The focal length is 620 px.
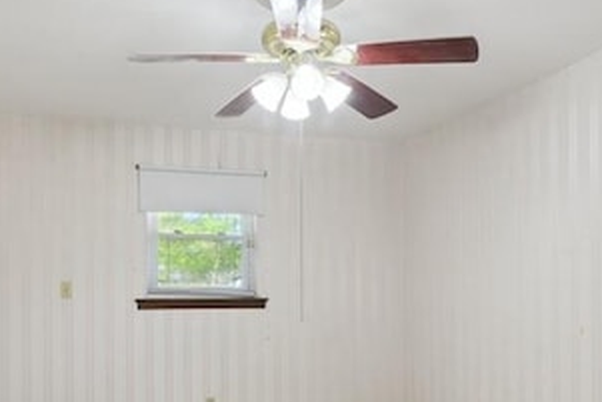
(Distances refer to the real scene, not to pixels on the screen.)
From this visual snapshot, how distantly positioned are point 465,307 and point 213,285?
5.79ft

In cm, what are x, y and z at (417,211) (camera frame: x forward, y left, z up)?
(475, -87, -9)

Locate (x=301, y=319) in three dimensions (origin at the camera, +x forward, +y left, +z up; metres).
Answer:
(4.57, 0.00, -0.89)

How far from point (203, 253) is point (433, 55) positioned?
2640 mm

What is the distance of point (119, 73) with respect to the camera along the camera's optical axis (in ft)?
10.9

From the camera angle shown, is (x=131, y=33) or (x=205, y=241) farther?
(x=205, y=241)

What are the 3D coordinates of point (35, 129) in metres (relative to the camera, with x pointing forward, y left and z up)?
(4.13, 1.77, 0.47)

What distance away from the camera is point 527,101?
366 centimetres

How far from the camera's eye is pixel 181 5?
8.46 ft

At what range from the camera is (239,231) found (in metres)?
4.58

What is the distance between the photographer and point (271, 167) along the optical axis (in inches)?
183

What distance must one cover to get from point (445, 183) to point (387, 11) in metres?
2.00

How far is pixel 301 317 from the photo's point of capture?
4.57m

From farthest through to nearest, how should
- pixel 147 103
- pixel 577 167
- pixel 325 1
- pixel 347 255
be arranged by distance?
pixel 347 255 → pixel 147 103 → pixel 577 167 → pixel 325 1

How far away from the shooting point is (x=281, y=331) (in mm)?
4502

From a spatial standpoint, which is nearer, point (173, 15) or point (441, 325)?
point (173, 15)

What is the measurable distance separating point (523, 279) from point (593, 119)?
0.95 m

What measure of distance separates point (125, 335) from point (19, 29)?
2.13 metres

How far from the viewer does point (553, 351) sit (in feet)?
10.8

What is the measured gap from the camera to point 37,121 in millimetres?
4142

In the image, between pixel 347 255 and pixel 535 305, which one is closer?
pixel 535 305

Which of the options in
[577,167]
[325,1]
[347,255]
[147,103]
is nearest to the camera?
[325,1]

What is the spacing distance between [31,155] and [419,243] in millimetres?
2810
